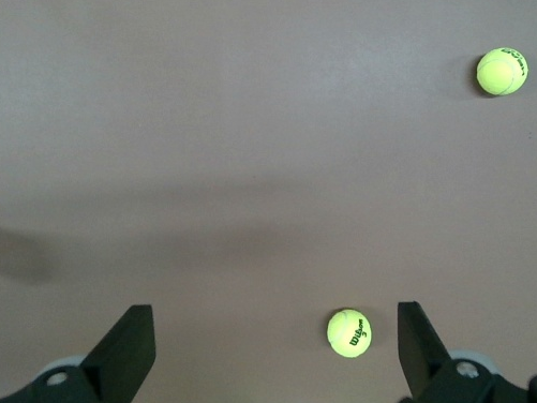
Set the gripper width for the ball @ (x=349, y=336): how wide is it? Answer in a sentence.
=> The estimated width of the ball @ (x=349, y=336) is 7 cm.
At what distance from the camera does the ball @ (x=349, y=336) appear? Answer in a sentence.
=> Measured from the camera, the ball @ (x=349, y=336) is 61 cm away.
